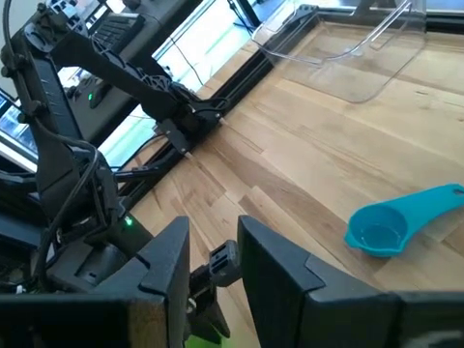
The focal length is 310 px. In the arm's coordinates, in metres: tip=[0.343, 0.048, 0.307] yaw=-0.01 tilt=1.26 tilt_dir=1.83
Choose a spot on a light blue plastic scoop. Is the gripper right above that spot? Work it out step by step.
Light blue plastic scoop: pixel (388, 221)
Going straight down, the gripper lands: below the image
Offset right in the image: about 0.047 m
Offset up in the image: about 0.160 m
Image right, in the arm's axes = (cos(yaw), sin(yaw)) = (cos(-0.01), sin(-0.01)) = (1.000, -0.010)
Image up, in the arm's axes = (-sin(yaw), cos(yaw)) = (0.010, 1.000)
Move = offset right * image right + offset up * image up = 0.047 * (1.000, -0.010) + 0.160 * (0.010, 1.000) = (0.049, 0.160) m
Goal = tip + move = (0.343, 0.048) + (0.049, 0.160) = (0.392, 0.208) m
Length of the move = sqrt(0.049^2 + 0.160^2) = 0.167 m
Lined up (within 0.02 m)? 0.167 >= 0.02, so no
